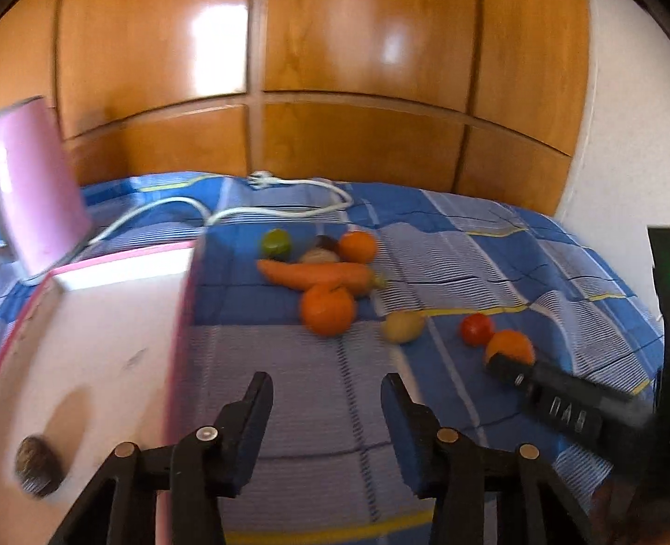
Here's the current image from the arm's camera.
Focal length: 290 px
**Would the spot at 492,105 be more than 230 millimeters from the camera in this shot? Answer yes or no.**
yes

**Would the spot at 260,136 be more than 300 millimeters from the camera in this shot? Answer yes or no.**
yes

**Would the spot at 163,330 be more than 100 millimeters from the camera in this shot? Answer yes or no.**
yes

